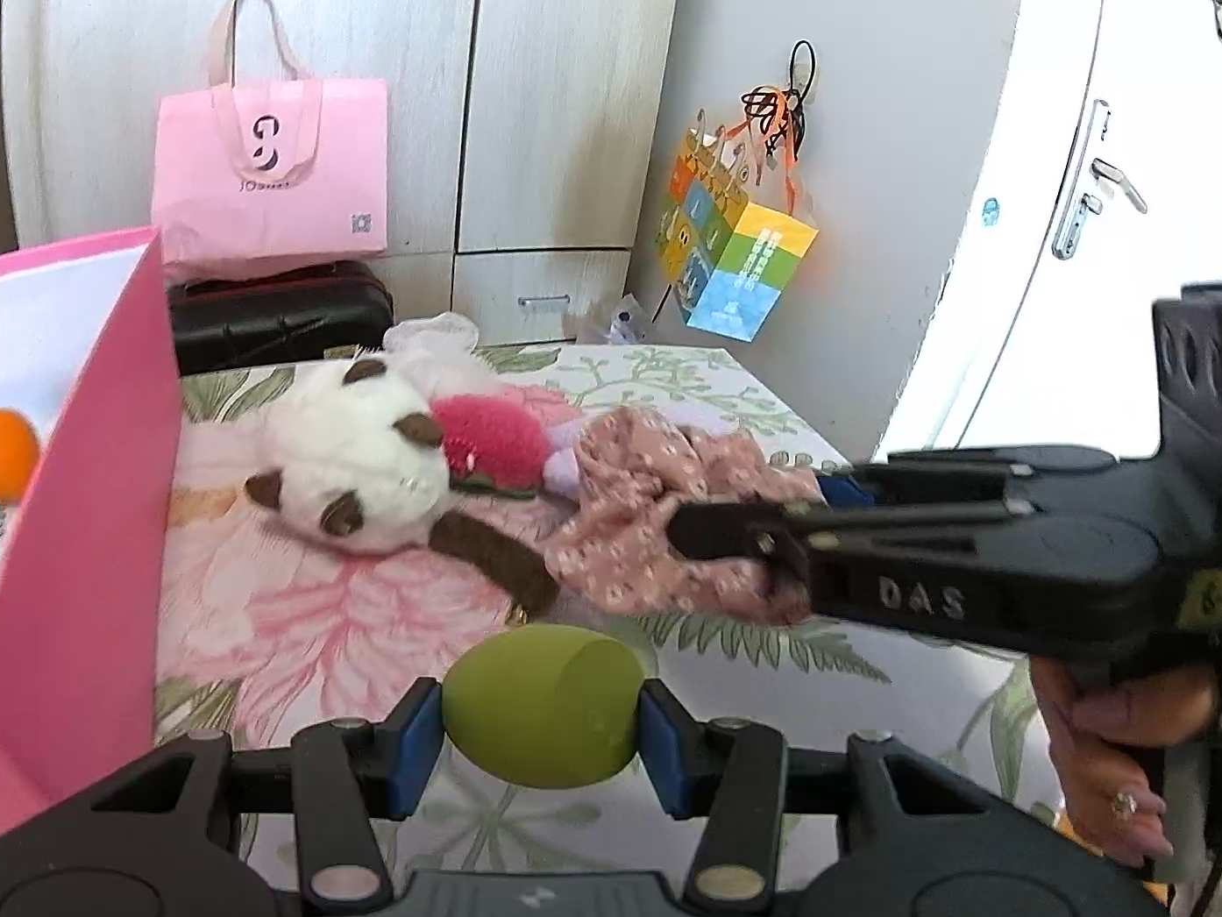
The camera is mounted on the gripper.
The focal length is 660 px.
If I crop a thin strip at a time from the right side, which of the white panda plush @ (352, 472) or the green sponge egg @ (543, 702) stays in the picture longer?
The white panda plush
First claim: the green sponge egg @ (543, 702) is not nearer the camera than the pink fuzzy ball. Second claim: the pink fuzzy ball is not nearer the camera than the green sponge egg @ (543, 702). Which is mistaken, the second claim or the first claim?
The first claim
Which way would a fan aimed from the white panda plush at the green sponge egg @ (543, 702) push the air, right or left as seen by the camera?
Right
